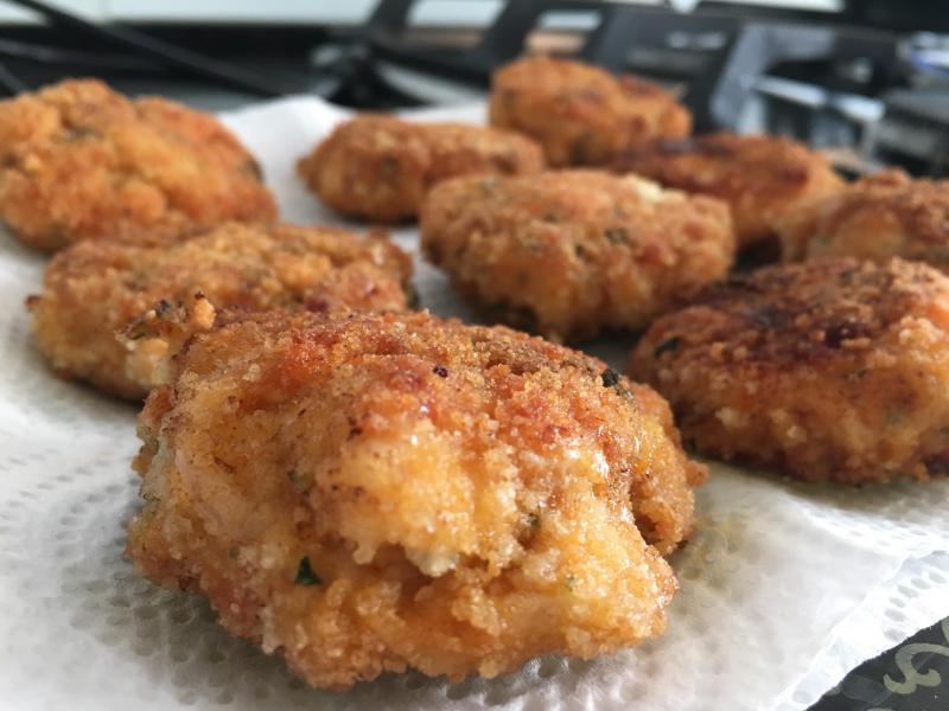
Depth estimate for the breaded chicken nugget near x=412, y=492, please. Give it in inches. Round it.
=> 6
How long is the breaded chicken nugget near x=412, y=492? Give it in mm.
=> 60
